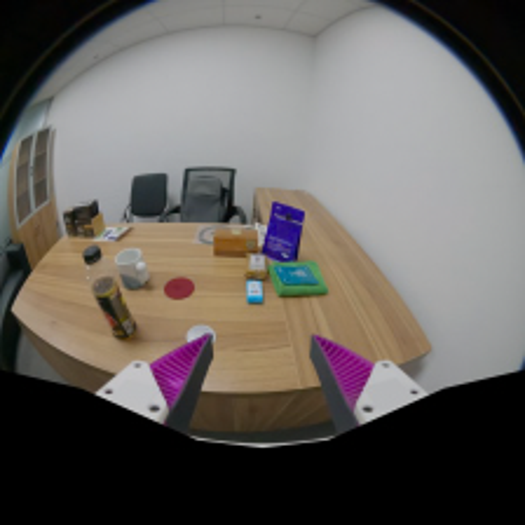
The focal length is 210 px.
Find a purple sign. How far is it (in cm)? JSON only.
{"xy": [284, 235], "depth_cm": 69.5}
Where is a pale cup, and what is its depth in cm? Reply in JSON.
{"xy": [134, 270], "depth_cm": 49.2}
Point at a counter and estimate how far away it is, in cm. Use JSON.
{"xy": [141, 336], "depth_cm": 40.0}
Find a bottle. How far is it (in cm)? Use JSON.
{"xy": [108, 308], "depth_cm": 32.1}
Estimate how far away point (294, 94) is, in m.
1.387
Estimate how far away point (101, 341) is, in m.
0.351
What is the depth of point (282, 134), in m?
1.614
